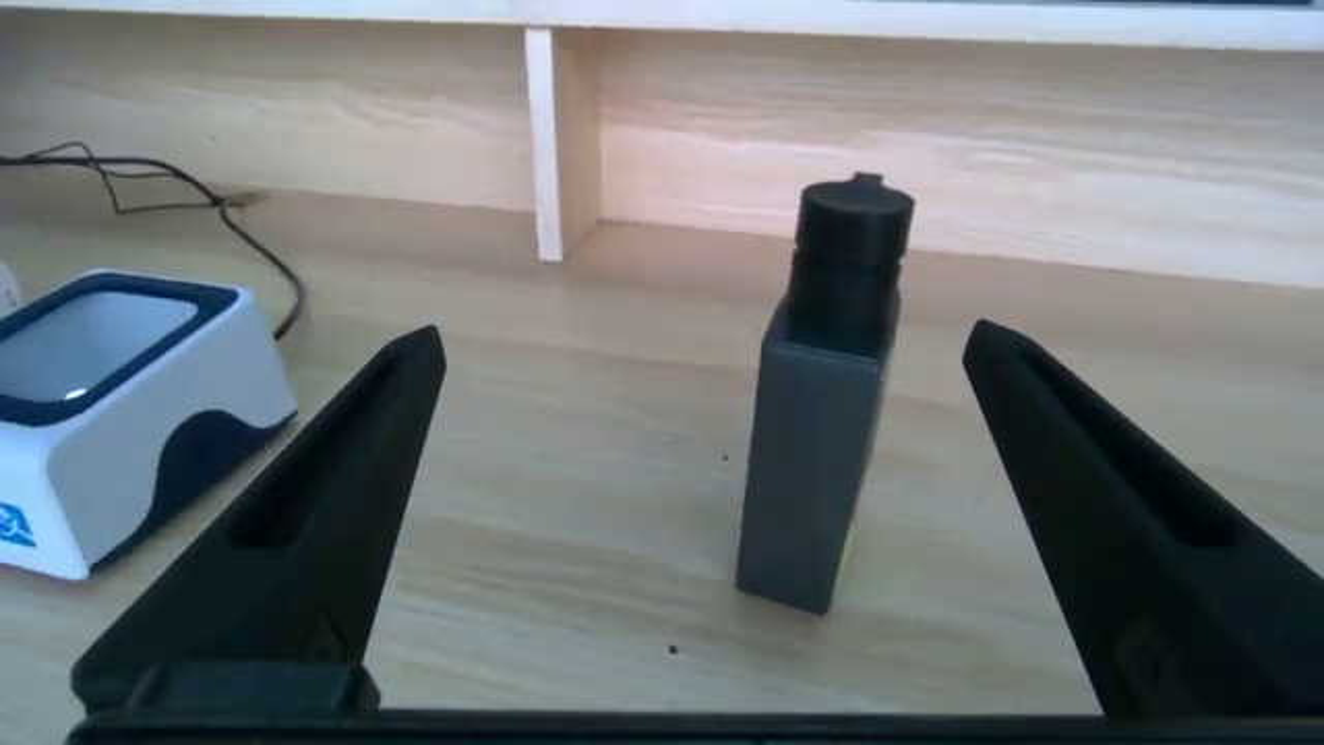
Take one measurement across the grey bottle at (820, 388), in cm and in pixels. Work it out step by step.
Real span ≈ 3.4 cm
Endpoints: (757, 376), (881, 401)
Span in the image = √((881 − 757)² + (401 − 376)²) = 126 px
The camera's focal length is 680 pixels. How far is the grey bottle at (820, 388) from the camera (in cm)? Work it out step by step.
Distance = focal length × real span ÷ span in the image = 680 × 3.4 ÷ 126 = 18.3 cm
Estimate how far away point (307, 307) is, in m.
0.435
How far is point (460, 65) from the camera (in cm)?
54.5
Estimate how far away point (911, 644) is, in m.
0.223
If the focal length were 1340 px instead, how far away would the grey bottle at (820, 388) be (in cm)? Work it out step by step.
Distance = focal length × real span ÷ span in the image = 1340 × 3.4 ÷ 126 = 36.2 cm
